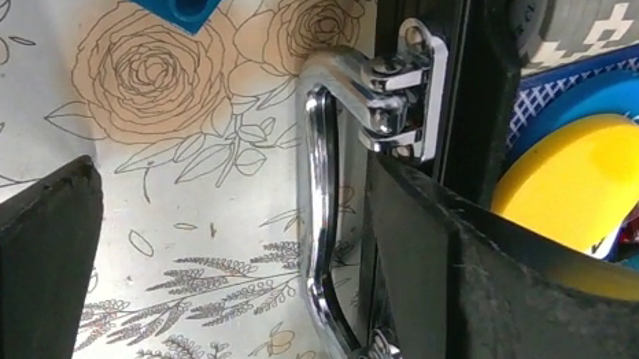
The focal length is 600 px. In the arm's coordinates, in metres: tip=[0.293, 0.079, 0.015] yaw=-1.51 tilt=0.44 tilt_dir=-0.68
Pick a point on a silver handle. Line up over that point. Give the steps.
Silver handle: at (327, 214)
Going straight down, the gripper lands at: (220, 137)
Error right in the image ≈ 0.029 m
Error up in the image ≈ -0.028 m
Image right, in the arm's axes = (cos(yaw), sin(yaw)) = (cos(-1.51), sin(-1.51)) = (0.061, -0.998)
Image up, in the arm's axes = (-sin(yaw), cos(yaw)) = (0.998, 0.061)
Move = error right × image right + error up × image up = 0.029 × (0.061, -0.998) + (-0.028) × (0.998, 0.061) = (-0.026, -0.031) m
New position = tip + move = (0.293, 0.079) + (-0.026, -0.031) = (0.267, 0.048) m
Length of the move = √((-0.026)² + (-0.031)²) = 0.040 m
Lined up before moving (within 0.02 m)? 0.040 ≥ 0.02, so no
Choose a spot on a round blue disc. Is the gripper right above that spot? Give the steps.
Round blue disc: at (599, 104)
Going straight down, the gripper lands at: (220, 137)
Error right in the image ≈ 0.085 m
Error up in the image ≈ 0.016 m
Image right, in the arm's axes = (cos(yaw), sin(yaw)) = (cos(-1.51), sin(-1.51)) = (0.061, -0.998)
Image up, in the arm's axes = (-sin(yaw), cos(yaw)) = (0.998, 0.061)
Move = error right × image right + error up × image up = 0.085 × (0.061, -0.998) + 0.016 × (0.998, 0.061) = (0.021, -0.084) m
New position = tip + move = (0.293, 0.079) + (0.021, -0.084) = (0.314, -0.005) m
Length of the move = √(0.021² + (-0.084)²) = 0.087 m
Lined up (within 0.02 m)? 0.087 ≥ 0.02, so no
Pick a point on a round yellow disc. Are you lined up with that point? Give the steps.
Round yellow disc: at (575, 184)
Going straight down, the gripper lands at: (220, 137)
Error right in the image ≈ 0.080 m
Error up in the image ≈ -0.003 m
Image right, in the arm's axes = (cos(yaw), sin(yaw)) = (cos(-1.51), sin(-1.51)) = (0.061, -0.998)
Image up, in the arm's axes = (-sin(yaw), cos(yaw)) = (0.998, 0.061)
Move = error right × image right + error up × image up = 0.080 × (0.061, -0.998) + (-0.003) × (0.998, 0.061) = (0.002, -0.080) m
New position = tip + move = (0.293, 0.079) + (0.002, -0.080) = (0.295, -0.001) m
Length of the move = √(0.002² + (-0.080)²) = 0.080 m
Lined up (within 0.02 m)? 0.080 ≥ 0.02, so no
